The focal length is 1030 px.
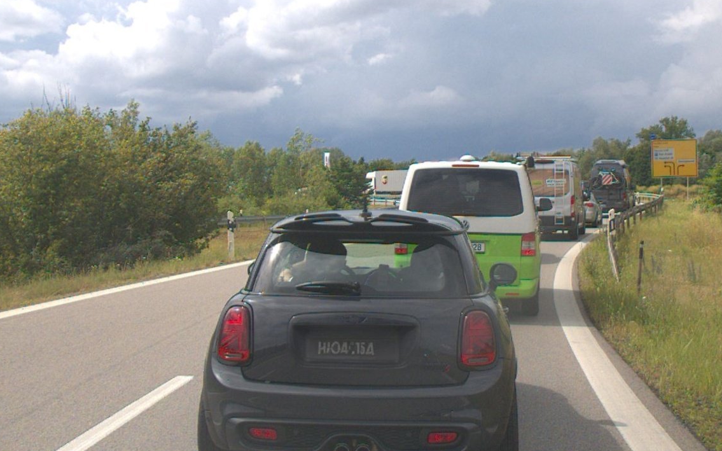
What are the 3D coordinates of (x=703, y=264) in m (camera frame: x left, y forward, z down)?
(-7.22, 21.45, 0.78)

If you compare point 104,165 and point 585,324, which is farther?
point 104,165

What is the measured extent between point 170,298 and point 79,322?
2.82 m

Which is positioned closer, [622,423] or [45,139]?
[622,423]

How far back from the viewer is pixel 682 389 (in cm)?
826

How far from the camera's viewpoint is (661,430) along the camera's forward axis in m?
6.79

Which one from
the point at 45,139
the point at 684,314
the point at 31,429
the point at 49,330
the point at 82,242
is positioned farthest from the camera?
the point at 82,242

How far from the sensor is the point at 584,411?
7408 millimetres

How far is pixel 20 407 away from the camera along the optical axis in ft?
24.7

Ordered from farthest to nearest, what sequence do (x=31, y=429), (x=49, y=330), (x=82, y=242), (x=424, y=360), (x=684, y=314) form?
(x=82, y=242) → (x=684, y=314) → (x=49, y=330) → (x=31, y=429) → (x=424, y=360)

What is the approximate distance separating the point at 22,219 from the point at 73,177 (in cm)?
195

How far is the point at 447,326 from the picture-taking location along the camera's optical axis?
5.27 m

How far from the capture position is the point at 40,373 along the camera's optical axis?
9114 mm

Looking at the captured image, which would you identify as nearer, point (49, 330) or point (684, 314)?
point (49, 330)

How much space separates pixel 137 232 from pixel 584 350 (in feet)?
71.9

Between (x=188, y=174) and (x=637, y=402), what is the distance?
92.0 ft

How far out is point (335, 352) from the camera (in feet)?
17.4

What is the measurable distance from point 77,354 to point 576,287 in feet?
30.4

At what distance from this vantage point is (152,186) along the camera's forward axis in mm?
30343

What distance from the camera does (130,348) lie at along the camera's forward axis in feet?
34.1

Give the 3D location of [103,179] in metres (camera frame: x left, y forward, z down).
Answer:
(7.48, 30.17, -1.30)

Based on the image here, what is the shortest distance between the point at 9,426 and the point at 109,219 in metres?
24.0

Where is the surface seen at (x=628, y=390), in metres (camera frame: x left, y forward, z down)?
(-2.13, 8.14, 1.25)
